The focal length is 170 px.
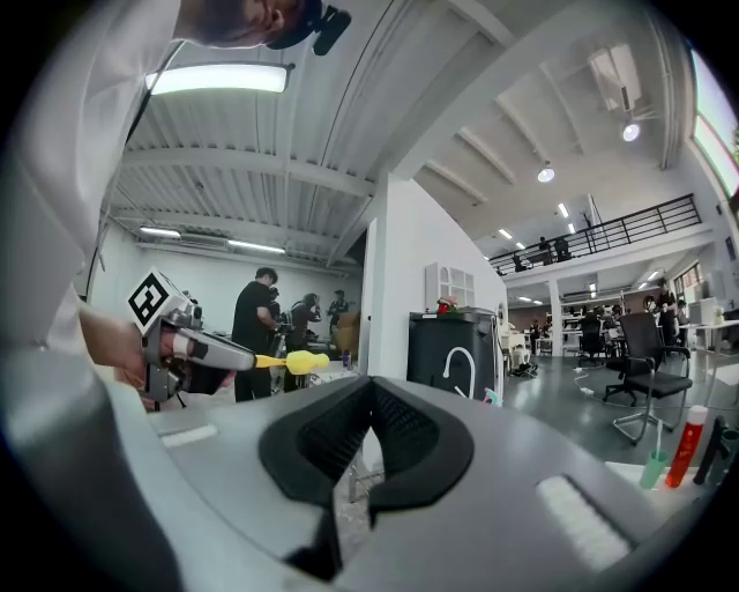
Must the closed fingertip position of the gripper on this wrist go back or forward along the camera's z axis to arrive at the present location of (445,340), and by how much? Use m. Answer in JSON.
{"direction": "forward", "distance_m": 0.984}

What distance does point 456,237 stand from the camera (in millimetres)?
3101

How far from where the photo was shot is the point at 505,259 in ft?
17.174

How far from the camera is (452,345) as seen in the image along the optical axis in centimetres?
104.5

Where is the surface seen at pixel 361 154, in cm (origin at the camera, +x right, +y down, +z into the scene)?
(-12.3, -144.3, 156.4)

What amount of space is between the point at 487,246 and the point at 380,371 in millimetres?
6636

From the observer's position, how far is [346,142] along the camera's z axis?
1.427 meters

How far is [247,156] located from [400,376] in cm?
266.1

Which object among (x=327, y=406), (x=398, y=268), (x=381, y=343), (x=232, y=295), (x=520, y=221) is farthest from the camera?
(x=520, y=221)

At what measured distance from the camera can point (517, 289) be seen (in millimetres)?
4834

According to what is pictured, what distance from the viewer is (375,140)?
4.531 feet

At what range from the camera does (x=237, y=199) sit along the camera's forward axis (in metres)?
2.213

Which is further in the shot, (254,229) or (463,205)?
(463,205)

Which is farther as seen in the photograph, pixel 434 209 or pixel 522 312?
pixel 522 312

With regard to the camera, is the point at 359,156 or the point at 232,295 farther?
the point at 232,295

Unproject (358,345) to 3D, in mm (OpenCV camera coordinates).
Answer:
(-199, 712, 2234)

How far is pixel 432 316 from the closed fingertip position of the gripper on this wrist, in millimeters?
1121

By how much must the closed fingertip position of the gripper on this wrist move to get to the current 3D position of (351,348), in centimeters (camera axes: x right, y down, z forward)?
(-28.5, 70.9, 213.0)

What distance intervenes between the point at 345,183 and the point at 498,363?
229.7 cm

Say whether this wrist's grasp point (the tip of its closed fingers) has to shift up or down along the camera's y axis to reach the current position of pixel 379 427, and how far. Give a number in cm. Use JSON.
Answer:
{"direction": "down", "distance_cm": 3.3}

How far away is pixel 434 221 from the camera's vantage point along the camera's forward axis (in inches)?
112.77

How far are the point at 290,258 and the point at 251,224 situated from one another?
1.290 m

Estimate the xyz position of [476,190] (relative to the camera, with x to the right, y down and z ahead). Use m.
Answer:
(3.591, -3.531, 5.093)

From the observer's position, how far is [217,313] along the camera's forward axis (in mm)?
3259

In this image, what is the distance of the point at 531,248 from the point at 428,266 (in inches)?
183.37

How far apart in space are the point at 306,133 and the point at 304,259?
319.3 cm

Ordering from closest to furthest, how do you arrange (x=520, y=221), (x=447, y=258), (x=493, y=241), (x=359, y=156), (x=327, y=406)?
(x=327, y=406) → (x=359, y=156) → (x=447, y=258) → (x=520, y=221) → (x=493, y=241)
